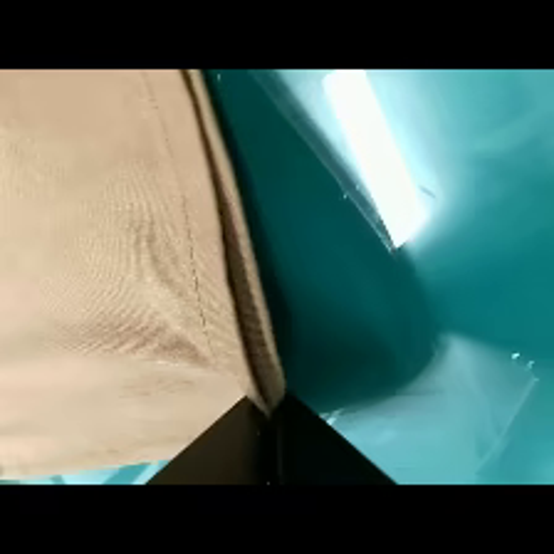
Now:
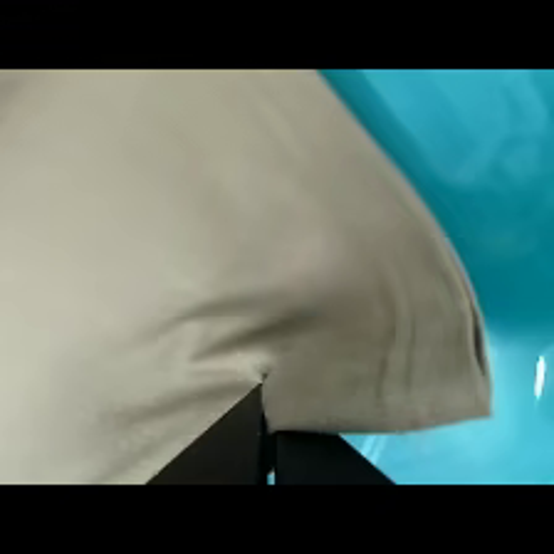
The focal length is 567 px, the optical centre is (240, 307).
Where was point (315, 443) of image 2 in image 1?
on the gripper
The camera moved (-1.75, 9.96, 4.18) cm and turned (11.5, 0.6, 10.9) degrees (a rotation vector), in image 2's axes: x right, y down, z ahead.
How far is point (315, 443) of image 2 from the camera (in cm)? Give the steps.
Same point in image 1: it moves with the camera, so can't triangulate
Estimated depth ≈ 14.4 cm
